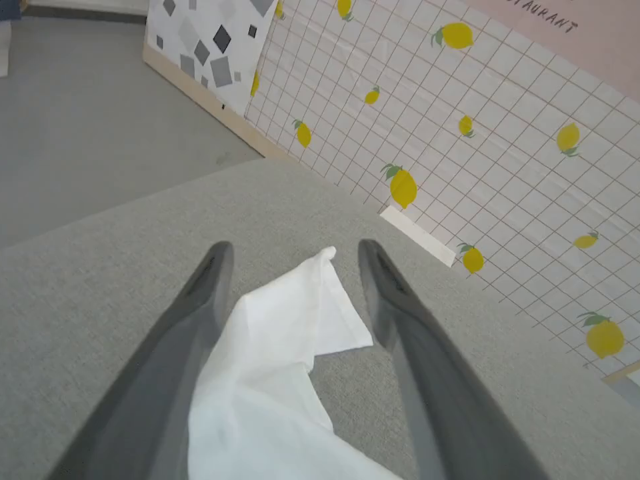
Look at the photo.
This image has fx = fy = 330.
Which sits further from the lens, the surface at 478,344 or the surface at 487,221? The surface at 487,221, I'd say.
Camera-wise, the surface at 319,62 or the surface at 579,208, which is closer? I'd say the surface at 579,208.
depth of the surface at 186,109 About 44.5 inches from the camera.
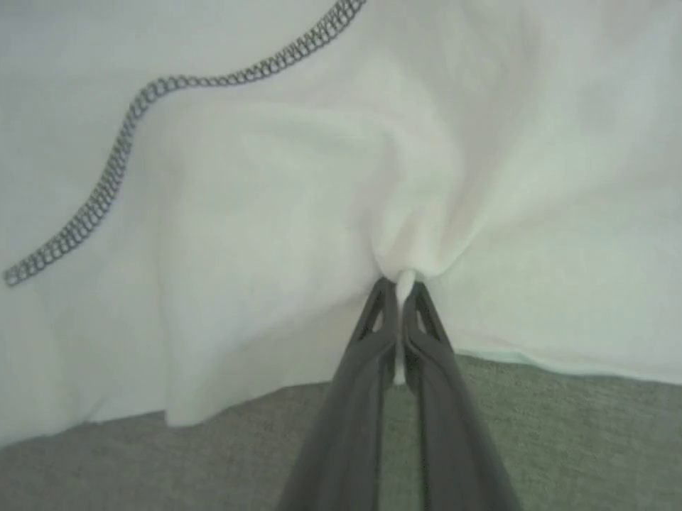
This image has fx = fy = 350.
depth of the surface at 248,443 About 4.1 inches from the camera.
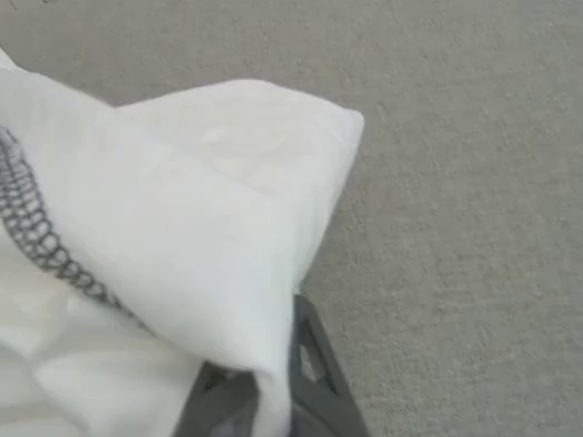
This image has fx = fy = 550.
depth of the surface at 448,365 About 7.3 inches from the camera.
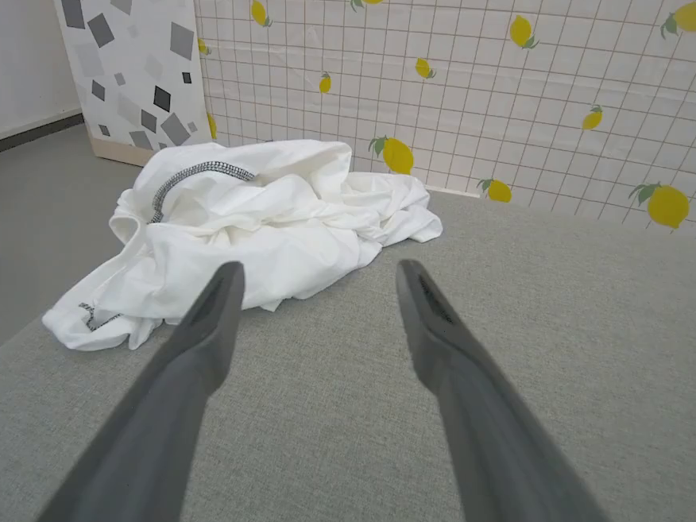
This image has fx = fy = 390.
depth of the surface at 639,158 About 33.1 inches from the camera.
